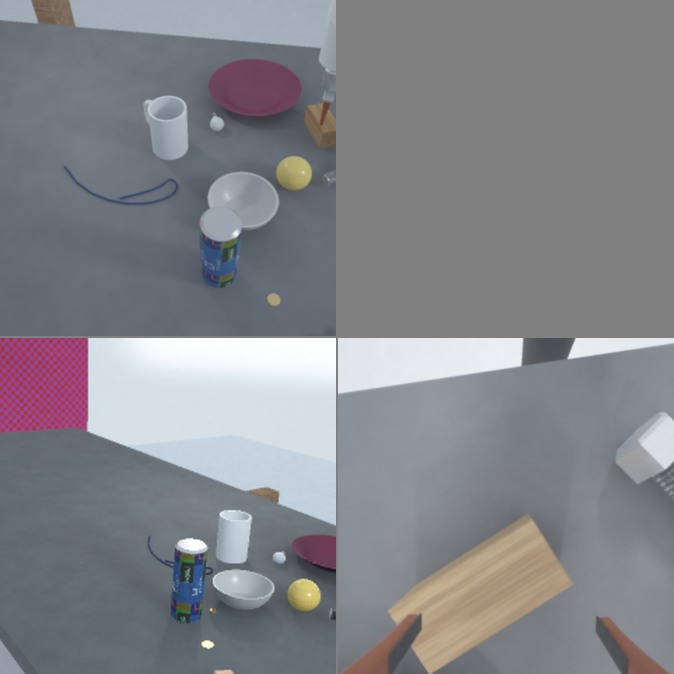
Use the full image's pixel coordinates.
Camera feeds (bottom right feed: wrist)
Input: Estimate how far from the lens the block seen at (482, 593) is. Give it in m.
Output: ~0.131 metres
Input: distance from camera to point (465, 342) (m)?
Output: ~1.034 metres
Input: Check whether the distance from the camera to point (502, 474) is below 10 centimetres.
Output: No
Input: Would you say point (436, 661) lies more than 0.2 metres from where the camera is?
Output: No
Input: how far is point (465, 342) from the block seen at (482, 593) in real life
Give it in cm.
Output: ~110.0 centimetres
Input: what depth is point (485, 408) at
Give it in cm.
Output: ~16.8 centimetres
